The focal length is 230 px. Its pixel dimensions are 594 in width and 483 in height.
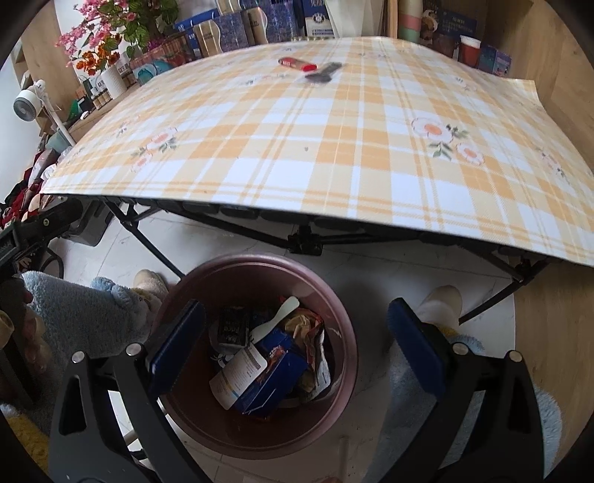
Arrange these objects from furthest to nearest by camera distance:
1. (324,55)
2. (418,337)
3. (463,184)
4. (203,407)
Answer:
(324,55)
(203,407)
(463,184)
(418,337)

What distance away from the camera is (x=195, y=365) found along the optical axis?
301 millimetres

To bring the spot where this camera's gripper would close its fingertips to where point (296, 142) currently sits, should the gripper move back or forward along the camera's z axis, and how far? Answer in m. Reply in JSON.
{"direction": "forward", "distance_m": 0.027}

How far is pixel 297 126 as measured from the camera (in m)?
0.17

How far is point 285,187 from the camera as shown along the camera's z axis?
5.21 inches

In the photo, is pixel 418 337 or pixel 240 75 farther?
pixel 240 75

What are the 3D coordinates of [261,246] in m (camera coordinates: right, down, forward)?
(-0.112, 0.025, 0.702)

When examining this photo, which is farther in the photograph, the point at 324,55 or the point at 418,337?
the point at 324,55

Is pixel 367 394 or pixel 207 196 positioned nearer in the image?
pixel 207 196

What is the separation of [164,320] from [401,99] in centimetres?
39.1

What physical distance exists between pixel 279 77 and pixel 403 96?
0.16 meters

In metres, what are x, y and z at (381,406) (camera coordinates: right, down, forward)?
(0.206, 0.410, 0.420)

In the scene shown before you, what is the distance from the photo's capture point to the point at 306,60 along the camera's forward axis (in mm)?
291

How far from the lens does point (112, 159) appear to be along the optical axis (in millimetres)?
204

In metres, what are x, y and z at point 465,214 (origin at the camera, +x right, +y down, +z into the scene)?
(0.099, -0.014, 0.108)

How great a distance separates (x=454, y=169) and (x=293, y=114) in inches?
5.51

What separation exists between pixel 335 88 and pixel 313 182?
15.3 centimetres

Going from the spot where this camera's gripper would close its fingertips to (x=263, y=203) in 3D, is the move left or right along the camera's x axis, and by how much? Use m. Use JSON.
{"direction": "left", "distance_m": 0.020}

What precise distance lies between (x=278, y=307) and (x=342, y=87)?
0.33 meters

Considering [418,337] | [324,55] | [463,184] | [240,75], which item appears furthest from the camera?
[324,55]

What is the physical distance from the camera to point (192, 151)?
0.17 m

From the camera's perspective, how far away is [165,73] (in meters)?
0.50

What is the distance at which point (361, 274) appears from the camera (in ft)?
2.03

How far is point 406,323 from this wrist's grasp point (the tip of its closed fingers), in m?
0.06

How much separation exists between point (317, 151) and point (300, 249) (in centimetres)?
19.3

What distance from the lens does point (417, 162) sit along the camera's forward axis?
5.28 inches

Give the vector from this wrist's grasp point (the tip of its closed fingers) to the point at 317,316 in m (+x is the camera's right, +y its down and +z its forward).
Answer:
(0.029, 0.080, 0.196)
